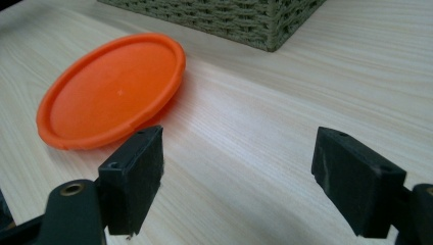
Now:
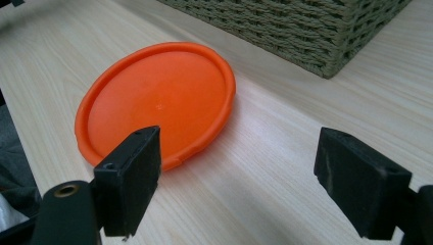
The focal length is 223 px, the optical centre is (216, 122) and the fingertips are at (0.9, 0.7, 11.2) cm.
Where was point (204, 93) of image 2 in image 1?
[160, 74]
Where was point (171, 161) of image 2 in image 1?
[122, 129]
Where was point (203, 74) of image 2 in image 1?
[160, 59]
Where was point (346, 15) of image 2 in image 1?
out of view
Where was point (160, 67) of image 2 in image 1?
[121, 59]
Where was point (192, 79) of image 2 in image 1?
[150, 64]
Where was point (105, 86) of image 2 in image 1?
[68, 82]
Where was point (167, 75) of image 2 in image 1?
[127, 64]
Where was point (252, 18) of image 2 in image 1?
[201, 7]
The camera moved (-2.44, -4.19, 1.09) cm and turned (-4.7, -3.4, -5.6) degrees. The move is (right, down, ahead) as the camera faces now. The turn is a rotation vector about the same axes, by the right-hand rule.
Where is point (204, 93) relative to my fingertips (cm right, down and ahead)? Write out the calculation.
Same point in image 1: (160, 74)
Lens distortion: small
With the camera's turn undone = (160, 74) rotated by (4.7, 3.4, 5.6) degrees = (179, 51)
Disparity in y = 51 - 93 = -42 px
Pixels from centre = 51 - 122 = -71 px
Depth = (focal length * move down - pixels from centre * move ahead) / disparity = (223 * (-4.19) - (-71) * 1.09) / (-42) = (-934.37 - (-77.39)) / (-42) = -856.98 / (-42) = 20.4 cm
Right of the camera = (x - centre x) * depth / focal length = (204 - 216) * 20.4 / 223 = -1.1 cm
Down from the camera = (y - centre y) * depth / focal length = (93 - 122) * 20.4 / 223 = -2.7 cm
From the fingertips = (right, down, depth) - fingertips = (-1.1, -2.7, 20.4) - (0.9, 0.7, 11.2) = (-2.0, -3.4, 9.2) cm
Between the fingers? no
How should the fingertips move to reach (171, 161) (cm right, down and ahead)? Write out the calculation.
Same point in image 1: (122, 129)
Lens distortion: small
With the camera's turn undone = (122, 129) rotated by (4.7, 3.4, 5.6) degrees = (138, 102)
Disparity in y = 102 - 161 = -59 px
Pixels from centre = 102 - 122 = -20 px
Depth = (focal length * move down - pixels from centre * move ahead) / disparity = (223 * (-4.19) - (-20) * 1.09) / (-59) = (-934.37 - (-21.8)) / (-59) = -912.57 / (-59) = 15.5 cm
Right of the camera = (x - centre x) * depth / focal length = (171 - 216) * 15.5 / 223 = -3.1 cm
Down from the camera = (y - centre y) * depth / focal length = (161 - 122) * 15.5 / 223 = 2.7 cm
From the fingertips = (right, down, depth) - fingertips = (-3.1, 2.7, 15.5) - (0.9, 0.7, 11.2) = (-4.0, 2.0, 4.3) cm
Between the fingers? no
